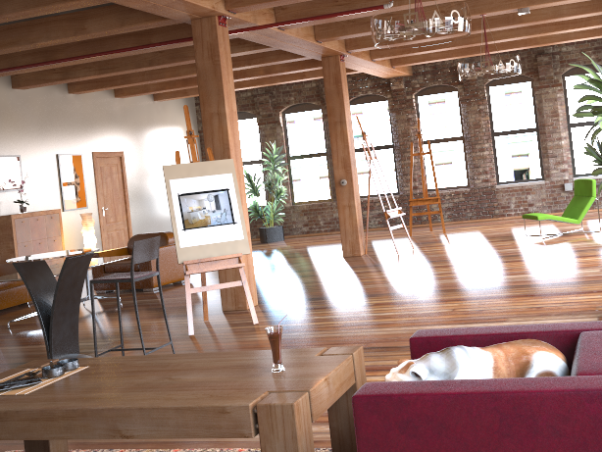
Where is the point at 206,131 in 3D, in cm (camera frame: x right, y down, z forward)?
(-99, -99, 910)

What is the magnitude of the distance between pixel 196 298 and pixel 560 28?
720 cm

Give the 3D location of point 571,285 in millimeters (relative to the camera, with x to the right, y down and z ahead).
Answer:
(2582, 569, 8300)

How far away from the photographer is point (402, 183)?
17.9 m

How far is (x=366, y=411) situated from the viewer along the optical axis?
291 centimetres

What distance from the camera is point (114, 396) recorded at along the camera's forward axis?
3517 millimetres

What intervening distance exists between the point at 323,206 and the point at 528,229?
17.3ft

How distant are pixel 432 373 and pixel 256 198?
16.0 metres

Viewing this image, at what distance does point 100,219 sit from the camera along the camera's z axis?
15.4 m

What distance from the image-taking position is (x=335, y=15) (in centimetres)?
935

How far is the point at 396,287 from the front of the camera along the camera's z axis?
9490 millimetres

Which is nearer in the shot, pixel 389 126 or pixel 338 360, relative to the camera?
pixel 338 360

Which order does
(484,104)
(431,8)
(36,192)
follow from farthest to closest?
(484,104) > (36,192) > (431,8)

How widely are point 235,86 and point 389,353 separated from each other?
1131cm

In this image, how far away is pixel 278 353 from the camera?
361 centimetres

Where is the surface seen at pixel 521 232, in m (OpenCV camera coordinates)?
(3.57, 0.11, 14.05)

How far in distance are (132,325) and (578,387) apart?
22.3ft

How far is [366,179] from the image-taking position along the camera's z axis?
18.3 metres

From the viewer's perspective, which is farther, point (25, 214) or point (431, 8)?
point (25, 214)

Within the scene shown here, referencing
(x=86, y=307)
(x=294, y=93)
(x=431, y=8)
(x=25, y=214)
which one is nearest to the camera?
(x=431, y=8)

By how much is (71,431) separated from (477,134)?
14755 millimetres

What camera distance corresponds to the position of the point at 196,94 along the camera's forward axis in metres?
17.1

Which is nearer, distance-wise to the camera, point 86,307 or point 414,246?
point 86,307
